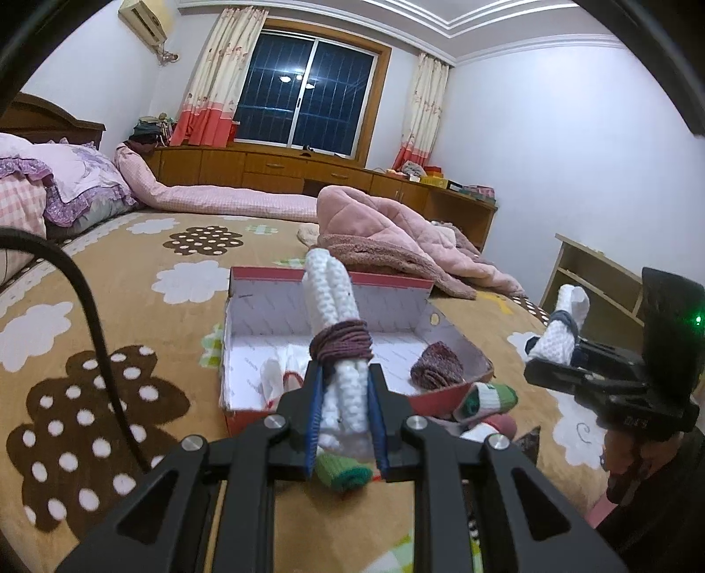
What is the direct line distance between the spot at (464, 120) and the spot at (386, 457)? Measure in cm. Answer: Approximately 301.3cm
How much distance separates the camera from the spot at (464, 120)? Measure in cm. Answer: Approximately 206.9cm
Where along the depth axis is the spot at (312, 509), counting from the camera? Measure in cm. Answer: Approximately 15.3cm
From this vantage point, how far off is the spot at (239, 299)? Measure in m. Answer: Approximately 0.302m
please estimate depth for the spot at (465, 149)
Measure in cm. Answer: Approximately 211.5cm
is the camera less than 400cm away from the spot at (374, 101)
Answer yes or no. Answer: Yes
